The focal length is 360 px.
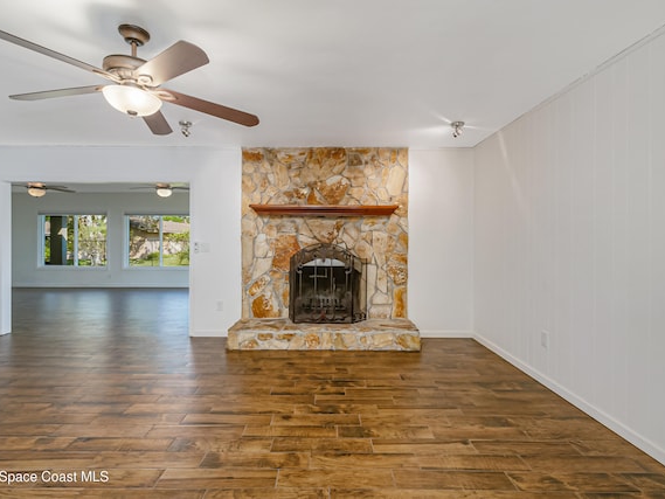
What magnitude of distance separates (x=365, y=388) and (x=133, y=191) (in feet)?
27.1

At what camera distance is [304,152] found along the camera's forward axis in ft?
14.3

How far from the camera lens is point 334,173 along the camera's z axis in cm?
435

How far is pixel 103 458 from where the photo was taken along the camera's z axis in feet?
6.13

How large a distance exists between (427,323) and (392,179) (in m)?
1.79

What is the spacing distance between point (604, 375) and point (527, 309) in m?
0.95

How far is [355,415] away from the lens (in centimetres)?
236

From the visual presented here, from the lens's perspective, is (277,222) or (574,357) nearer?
(574,357)

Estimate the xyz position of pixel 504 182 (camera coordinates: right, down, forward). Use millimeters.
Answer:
(1713, -665, 3643)

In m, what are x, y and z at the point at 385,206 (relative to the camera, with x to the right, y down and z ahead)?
(0.60, -0.49, 4.13)

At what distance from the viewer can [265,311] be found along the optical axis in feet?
14.2

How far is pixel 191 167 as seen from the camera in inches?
171

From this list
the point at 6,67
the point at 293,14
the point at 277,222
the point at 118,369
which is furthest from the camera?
the point at 277,222

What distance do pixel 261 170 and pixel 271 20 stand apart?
254 cm

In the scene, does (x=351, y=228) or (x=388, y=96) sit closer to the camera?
(x=388, y=96)

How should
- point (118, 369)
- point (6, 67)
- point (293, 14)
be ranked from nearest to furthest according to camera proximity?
point (293, 14)
point (6, 67)
point (118, 369)

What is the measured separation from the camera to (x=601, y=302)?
2.36 m

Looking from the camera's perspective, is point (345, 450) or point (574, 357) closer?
point (345, 450)

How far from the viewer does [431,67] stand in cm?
239

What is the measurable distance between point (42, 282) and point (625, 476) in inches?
444

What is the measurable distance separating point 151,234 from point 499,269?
339 inches

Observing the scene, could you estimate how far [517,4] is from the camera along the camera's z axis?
1.77 metres

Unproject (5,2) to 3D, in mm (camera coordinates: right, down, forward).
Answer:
(-1571, -1183, 1708)
